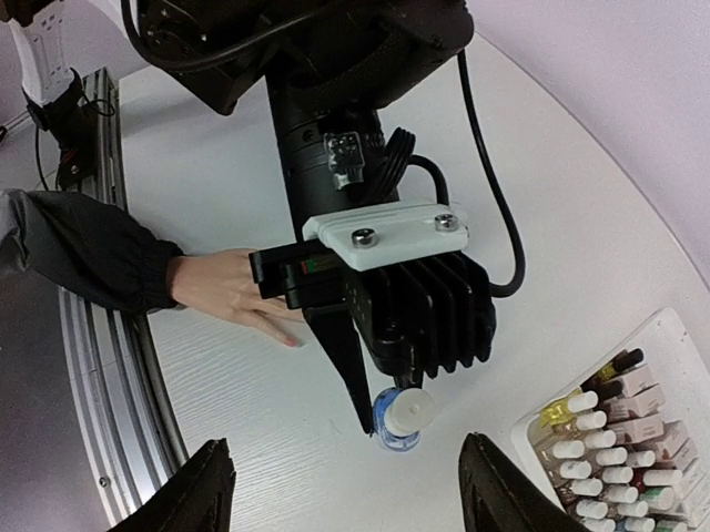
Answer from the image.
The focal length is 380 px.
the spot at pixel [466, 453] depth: 8.9cm
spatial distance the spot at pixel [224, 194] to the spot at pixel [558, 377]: 44.9cm
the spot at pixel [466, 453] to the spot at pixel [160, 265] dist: 34.5cm
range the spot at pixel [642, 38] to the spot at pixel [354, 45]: 54.3cm
